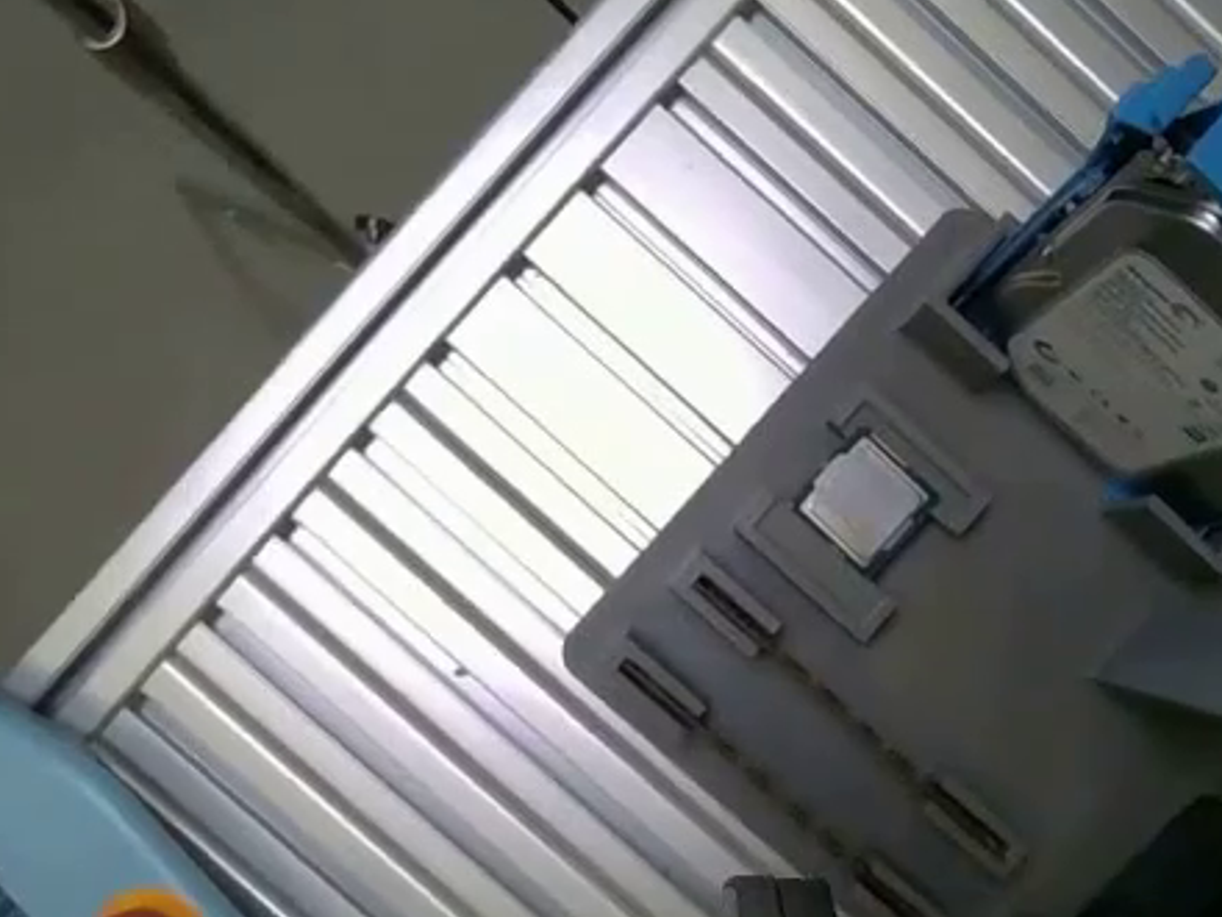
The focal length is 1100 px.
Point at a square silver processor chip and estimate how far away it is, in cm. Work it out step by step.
Location: (867, 504)
Endpoints: (826, 464), (901, 539)
Size in the image = √((901 − 826)² + (539 − 464)²) = 106 px
Physical size ≈ 3.5 cm
Distance from the camera = focal length × physical size ÷ size in the image = 1100 × 3.5 ÷ 106 = 36.3 cm
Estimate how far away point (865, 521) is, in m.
0.360
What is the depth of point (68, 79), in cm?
113.9
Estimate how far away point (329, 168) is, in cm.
113.8
